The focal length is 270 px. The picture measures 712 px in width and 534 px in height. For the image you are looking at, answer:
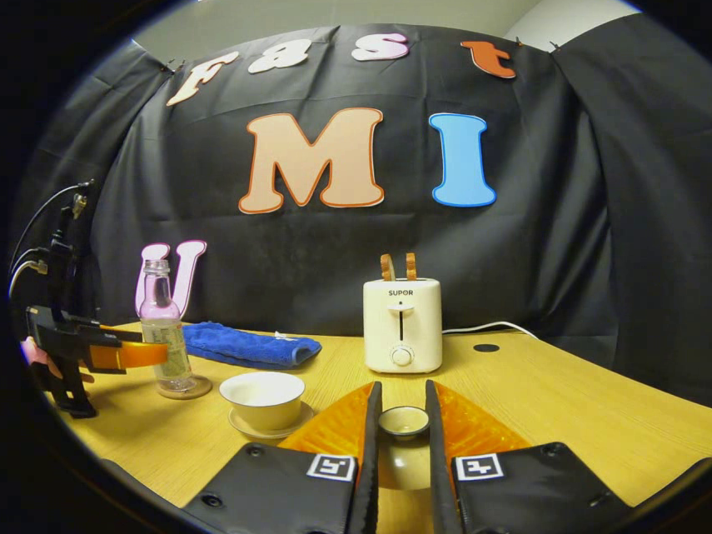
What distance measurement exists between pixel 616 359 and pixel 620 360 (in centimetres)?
1.4

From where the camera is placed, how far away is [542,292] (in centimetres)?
60.0

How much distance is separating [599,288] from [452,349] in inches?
17.34

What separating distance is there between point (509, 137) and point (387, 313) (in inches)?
28.42

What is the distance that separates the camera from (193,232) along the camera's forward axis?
0.755 metres

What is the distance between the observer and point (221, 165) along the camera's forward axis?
0.729 meters

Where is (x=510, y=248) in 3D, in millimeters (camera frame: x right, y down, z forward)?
(410, -58, 630)

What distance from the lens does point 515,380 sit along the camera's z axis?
32.7cm

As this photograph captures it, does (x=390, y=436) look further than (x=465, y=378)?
No

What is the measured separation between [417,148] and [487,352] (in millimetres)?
625

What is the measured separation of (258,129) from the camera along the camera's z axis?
2.309ft

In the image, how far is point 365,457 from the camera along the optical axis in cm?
7.2

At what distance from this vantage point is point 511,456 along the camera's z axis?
0.176ft

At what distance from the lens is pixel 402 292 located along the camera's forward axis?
1.352 ft

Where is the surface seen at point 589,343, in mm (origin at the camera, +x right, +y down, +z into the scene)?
(607, 240, 484)

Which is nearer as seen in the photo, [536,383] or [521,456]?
[521,456]

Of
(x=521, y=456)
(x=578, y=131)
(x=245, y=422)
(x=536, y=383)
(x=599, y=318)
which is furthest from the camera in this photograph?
(x=578, y=131)

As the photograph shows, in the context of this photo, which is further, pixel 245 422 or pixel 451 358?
pixel 451 358

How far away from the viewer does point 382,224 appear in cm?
69.1

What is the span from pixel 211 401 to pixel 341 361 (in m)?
0.289

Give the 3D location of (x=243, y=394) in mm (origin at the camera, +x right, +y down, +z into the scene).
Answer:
(-132, 155, 248)

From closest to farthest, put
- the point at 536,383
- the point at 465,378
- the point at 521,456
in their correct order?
the point at 521,456 → the point at 536,383 → the point at 465,378

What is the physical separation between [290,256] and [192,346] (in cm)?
37.5
